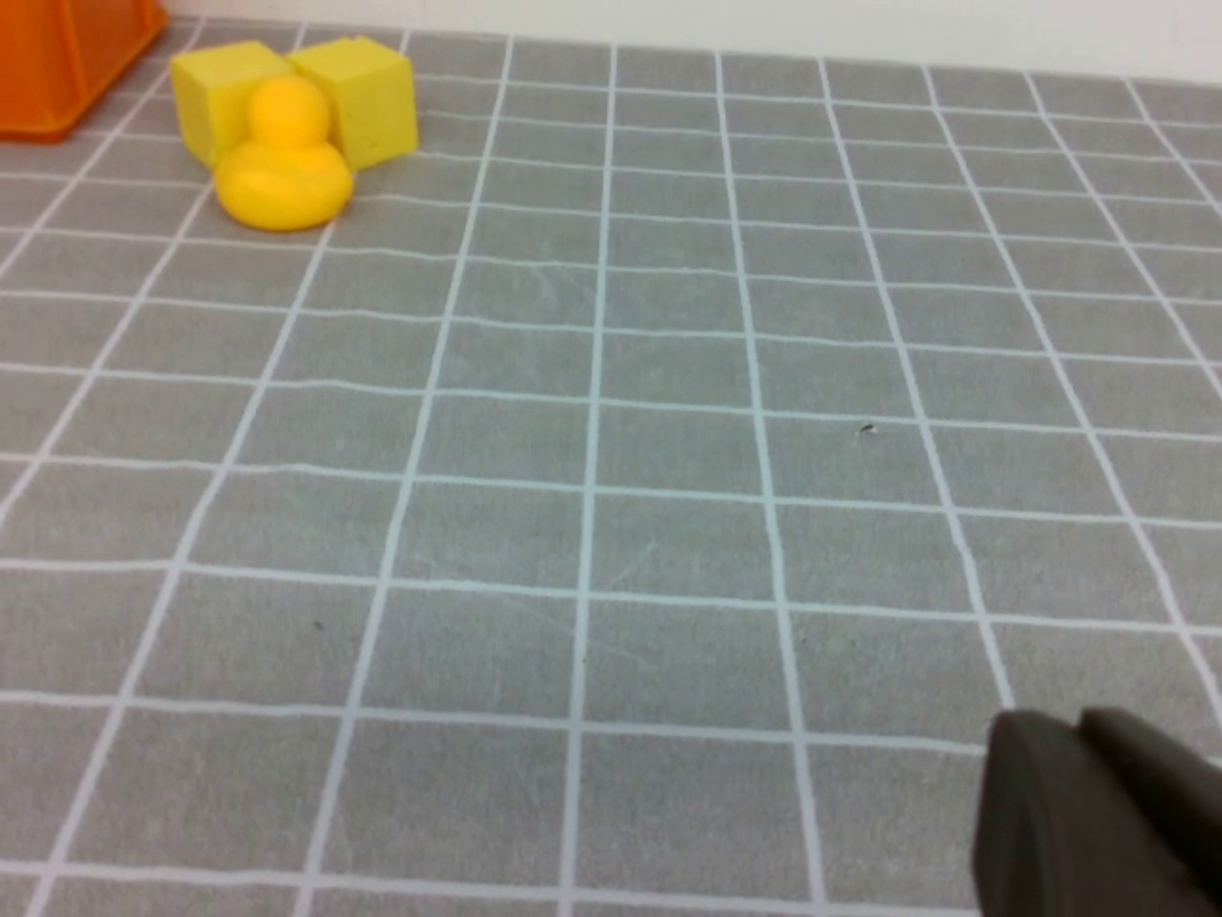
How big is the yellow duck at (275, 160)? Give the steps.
True size ≈ 5.0 cm
Opposite edges: (252, 95), (300, 228)
Size in pixels = sqrt((300 - 252)^2 + (228 - 95)^2) = 141 px
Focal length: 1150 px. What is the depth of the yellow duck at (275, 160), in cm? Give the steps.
Distance from the camera = focal length * true size / size in pixels = 1150 * 5.0 / 141 = 40.8 cm
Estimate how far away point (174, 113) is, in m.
0.492
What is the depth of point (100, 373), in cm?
35.3
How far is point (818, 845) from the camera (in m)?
0.246
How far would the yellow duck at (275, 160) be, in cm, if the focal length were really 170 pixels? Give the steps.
Distance from the camera = focal length * true size / size in pixels = 170 * 5.0 / 141 = 6.0 cm
